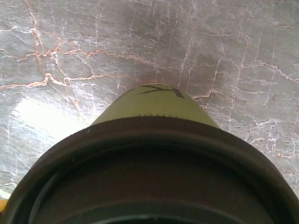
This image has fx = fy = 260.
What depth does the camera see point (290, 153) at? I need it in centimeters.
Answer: Roughly 18.2 centimeters
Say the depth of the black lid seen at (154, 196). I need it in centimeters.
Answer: Roughly 5.3 centimeters
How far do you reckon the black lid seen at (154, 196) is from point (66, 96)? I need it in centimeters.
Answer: Roughly 13.4 centimeters
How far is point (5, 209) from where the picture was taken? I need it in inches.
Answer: Roughly 2.7 inches
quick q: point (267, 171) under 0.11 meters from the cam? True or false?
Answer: True
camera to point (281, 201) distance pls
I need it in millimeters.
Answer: Roughly 67 millimeters
